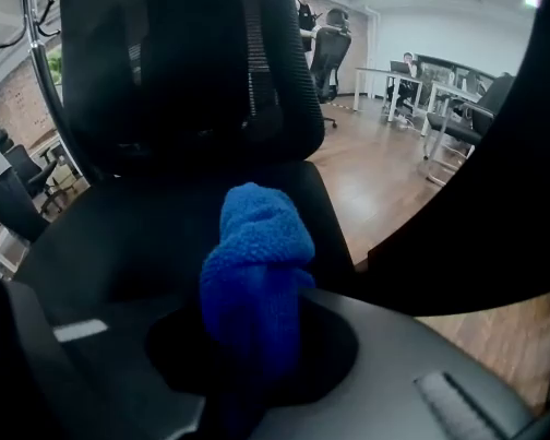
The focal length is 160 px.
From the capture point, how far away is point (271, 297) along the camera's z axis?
0.236ft

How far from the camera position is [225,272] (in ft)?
0.229

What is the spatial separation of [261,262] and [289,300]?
24 millimetres

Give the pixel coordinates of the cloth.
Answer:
(258,248)

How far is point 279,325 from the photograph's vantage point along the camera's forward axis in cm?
7.0

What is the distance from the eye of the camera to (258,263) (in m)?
0.072

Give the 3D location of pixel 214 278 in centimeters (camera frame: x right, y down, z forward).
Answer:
(-2.7, 2.7, 7.0)

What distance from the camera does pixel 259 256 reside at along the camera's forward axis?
72 mm

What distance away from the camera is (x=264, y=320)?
6.8 centimetres

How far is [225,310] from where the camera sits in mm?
69

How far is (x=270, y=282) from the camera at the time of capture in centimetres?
7.3

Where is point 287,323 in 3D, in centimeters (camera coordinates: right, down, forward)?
(0.7, 4.8, 7.2)
